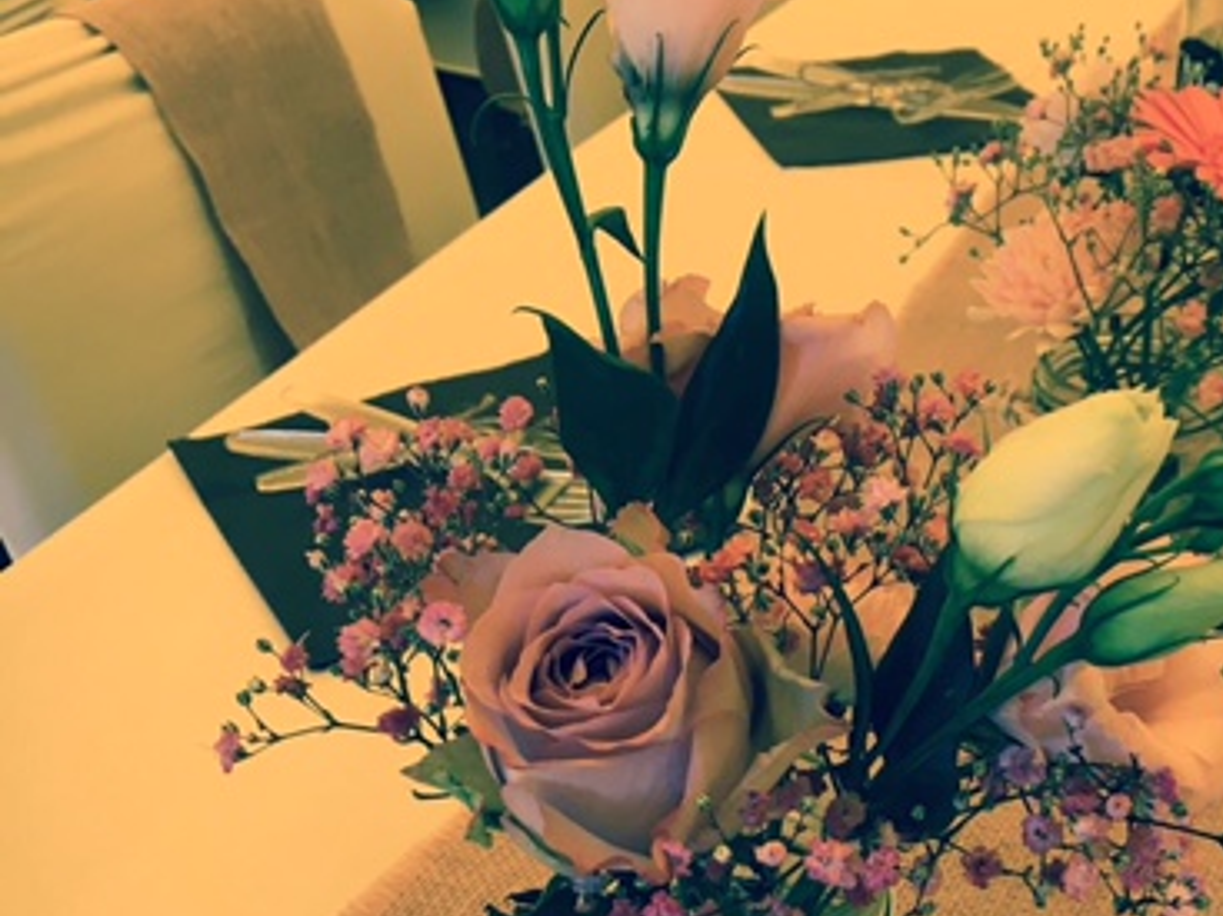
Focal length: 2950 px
Query: Quick check: how far is the mason jar with flowers @ 804,697 from the table place setting @ 871,104?
Result: 84.9 cm
Query: For this image, determine the depth of the mason jar with flowers @ 804,697.
Result: 59.4 cm
Query: Farther one, the table place setting @ 871,104 or pixel 104,124?
Result: the table place setting @ 871,104
